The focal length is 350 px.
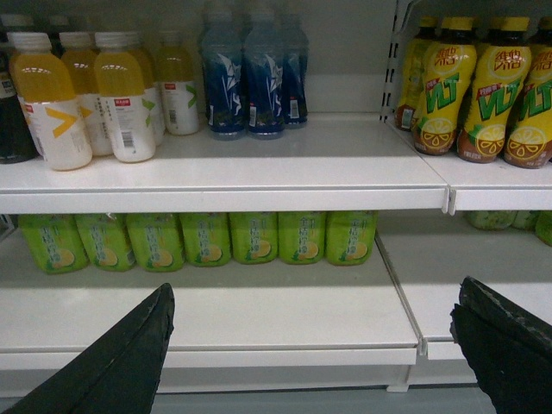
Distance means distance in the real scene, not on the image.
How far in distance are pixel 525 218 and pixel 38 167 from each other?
3.405 ft

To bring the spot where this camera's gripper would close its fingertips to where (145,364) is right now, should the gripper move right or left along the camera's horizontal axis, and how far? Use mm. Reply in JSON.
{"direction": "left", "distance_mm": 41}

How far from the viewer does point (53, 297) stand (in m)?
0.674

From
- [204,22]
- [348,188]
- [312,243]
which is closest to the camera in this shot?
[348,188]

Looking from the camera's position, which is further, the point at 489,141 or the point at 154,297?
the point at 489,141

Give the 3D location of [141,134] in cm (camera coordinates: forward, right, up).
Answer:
(54.5, -22.3, 12.3)

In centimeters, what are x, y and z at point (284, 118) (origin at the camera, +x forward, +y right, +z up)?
(71.3, 0.3, 19.4)

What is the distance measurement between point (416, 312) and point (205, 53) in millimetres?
603

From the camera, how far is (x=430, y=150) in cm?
59.4

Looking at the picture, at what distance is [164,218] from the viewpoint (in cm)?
66.4

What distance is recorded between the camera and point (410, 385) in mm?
698

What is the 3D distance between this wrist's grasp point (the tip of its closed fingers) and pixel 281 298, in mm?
588

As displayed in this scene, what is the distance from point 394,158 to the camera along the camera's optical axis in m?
0.588

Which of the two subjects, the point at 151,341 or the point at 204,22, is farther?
the point at 204,22

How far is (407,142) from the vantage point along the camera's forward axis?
66.7 centimetres

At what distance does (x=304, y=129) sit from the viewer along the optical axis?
2.379 ft

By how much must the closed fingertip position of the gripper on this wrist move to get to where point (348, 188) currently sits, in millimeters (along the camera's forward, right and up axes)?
(395, 86, 58)

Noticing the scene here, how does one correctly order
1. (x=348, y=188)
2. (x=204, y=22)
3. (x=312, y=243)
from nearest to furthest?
(x=348, y=188), (x=204, y=22), (x=312, y=243)

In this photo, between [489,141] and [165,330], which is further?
[489,141]

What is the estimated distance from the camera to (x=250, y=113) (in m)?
0.656

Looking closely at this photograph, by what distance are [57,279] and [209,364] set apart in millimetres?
390

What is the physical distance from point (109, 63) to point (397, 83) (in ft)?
1.874

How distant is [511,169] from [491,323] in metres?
0.569

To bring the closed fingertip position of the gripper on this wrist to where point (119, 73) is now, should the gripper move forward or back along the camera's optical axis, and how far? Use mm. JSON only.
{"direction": "forward", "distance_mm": 397}

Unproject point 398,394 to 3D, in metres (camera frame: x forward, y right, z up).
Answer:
(0.689, 0.231, -0.367)

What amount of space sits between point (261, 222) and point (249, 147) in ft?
0.510

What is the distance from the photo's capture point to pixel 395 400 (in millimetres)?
681
